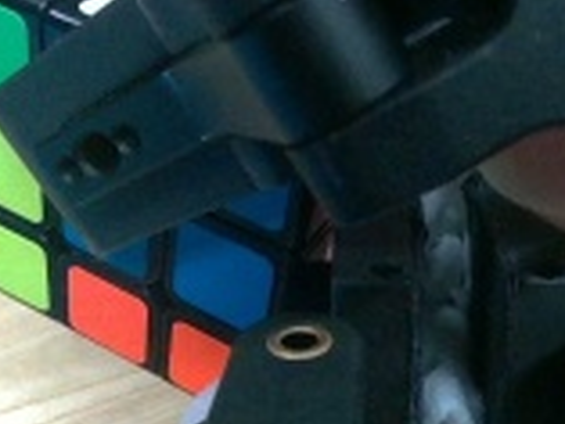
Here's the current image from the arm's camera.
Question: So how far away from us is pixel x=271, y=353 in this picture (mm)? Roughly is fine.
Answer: 81 millimeters.

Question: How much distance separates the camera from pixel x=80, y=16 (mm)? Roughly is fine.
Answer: 81 millimeters.

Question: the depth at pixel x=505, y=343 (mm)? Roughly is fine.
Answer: 87 millimeters.

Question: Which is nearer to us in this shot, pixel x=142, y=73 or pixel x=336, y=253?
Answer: Pixel x=142, y=73.

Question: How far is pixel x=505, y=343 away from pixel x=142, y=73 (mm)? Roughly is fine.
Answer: 50 millimeters.

